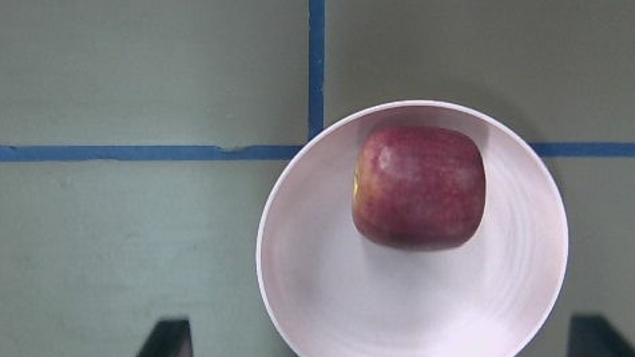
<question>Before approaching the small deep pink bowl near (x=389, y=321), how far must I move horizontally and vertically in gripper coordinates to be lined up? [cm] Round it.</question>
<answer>2 cm to the right and 11 cm down</answer>
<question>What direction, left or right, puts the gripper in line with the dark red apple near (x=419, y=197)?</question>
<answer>right</answer>
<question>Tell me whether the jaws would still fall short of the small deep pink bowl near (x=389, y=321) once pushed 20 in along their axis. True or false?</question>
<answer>false</answer>
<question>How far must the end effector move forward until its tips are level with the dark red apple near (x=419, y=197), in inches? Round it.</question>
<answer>7 in</answer>
